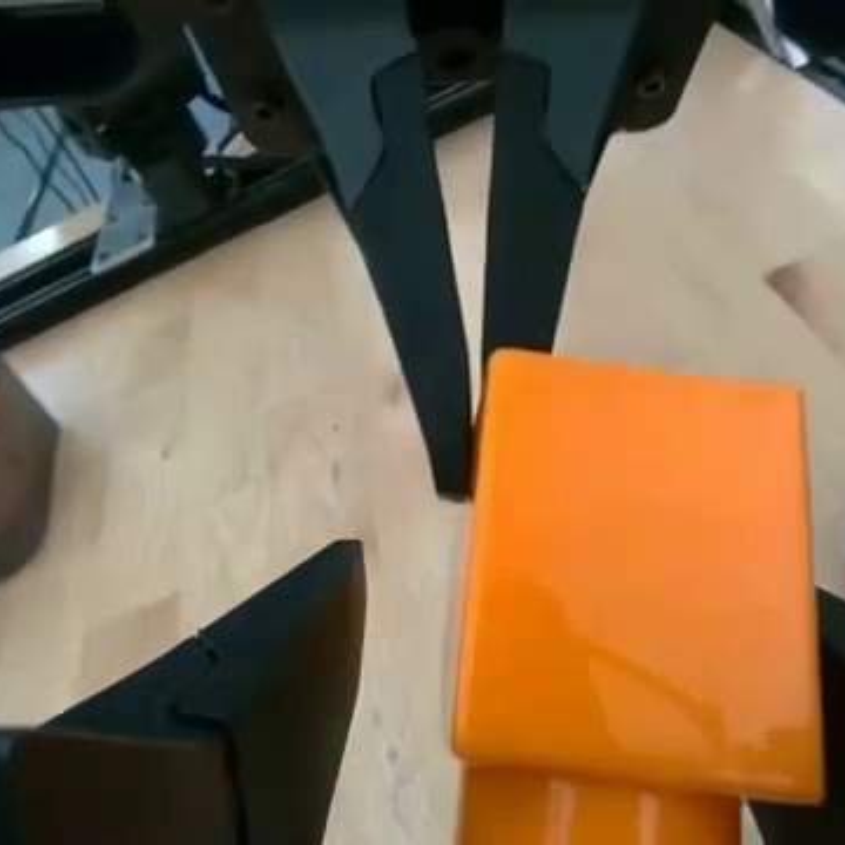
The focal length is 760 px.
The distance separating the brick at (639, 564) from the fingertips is 4.1 cm.
